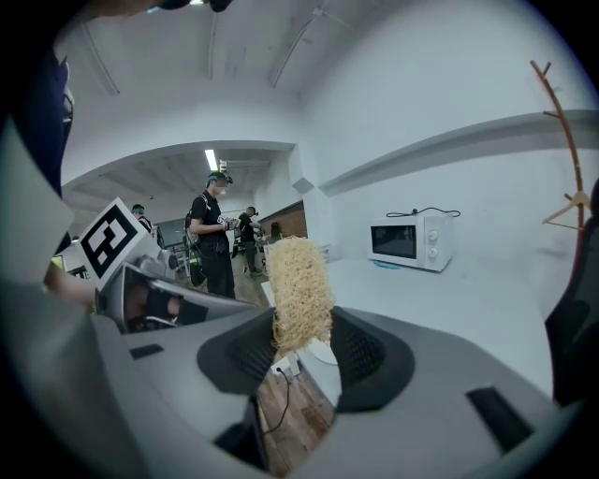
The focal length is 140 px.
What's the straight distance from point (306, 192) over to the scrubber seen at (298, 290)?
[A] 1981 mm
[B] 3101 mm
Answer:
[A]
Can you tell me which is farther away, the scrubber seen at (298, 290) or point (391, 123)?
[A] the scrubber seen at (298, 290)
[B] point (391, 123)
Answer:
[B]
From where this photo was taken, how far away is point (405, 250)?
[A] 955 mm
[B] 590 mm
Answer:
[B]
